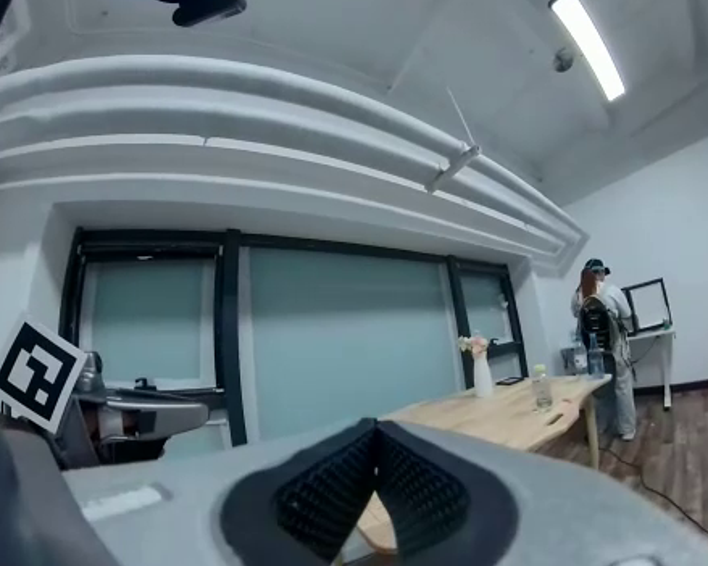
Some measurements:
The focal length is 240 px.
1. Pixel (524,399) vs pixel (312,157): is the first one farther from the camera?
no
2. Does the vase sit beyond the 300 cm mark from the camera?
no
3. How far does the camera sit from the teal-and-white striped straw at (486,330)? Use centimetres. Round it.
I can't spot any teal-and-white striped straw.
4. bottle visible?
yes
